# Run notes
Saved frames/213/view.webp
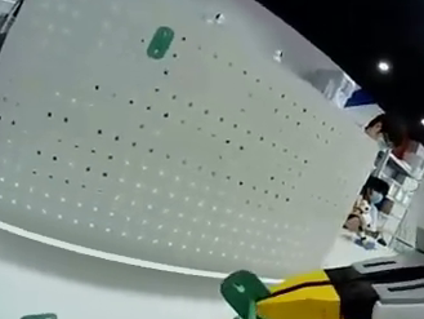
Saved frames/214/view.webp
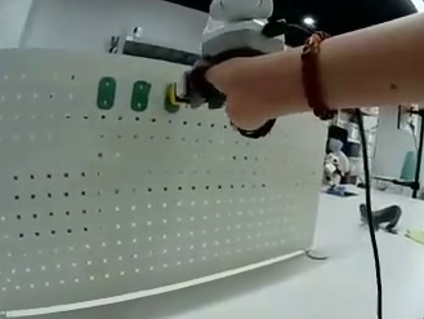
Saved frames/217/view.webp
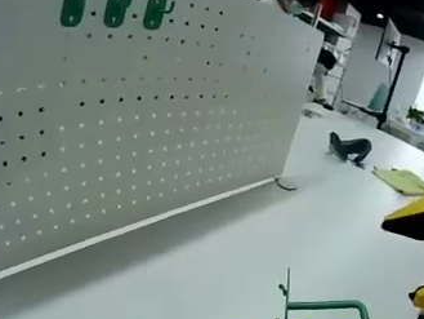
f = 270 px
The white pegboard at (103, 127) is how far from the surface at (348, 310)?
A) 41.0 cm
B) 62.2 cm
A)
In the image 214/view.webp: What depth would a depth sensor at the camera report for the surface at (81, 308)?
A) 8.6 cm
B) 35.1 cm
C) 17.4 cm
B)
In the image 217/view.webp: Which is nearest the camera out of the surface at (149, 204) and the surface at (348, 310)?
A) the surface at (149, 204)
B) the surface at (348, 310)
B)
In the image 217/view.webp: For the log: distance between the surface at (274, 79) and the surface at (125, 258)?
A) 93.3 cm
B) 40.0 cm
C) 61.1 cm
B)
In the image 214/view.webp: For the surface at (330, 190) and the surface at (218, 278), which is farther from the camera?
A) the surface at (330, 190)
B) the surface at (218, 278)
A)
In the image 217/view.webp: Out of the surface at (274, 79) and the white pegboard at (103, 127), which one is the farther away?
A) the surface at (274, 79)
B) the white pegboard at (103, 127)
A)
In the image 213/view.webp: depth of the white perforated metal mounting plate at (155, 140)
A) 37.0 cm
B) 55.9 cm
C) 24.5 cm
A)
